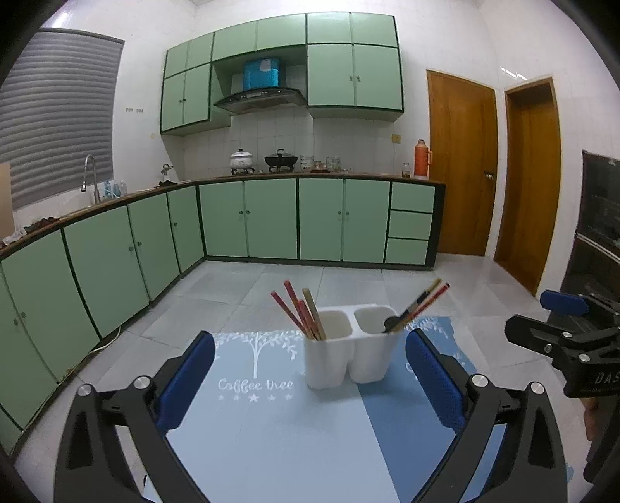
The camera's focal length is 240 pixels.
What depth would a depth sensor at the camera report for the orange flask near [421, 158]? Give it in metres. Return JSON. -> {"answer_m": 1.67}
Distance of the white two-compartment utensil holder near [349, 348] from the lens? Give it in metres. Return JSON. -> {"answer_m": 0.32}
The blue table mat near [271, 426] and pixel [497, 189]: which is further from the camera? Return JSON. -> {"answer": "pixel [497, 189]"}
Estimate the camera's range to pixel [236, 257]. Give it in metres. Return JSON. -> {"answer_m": 2.14}
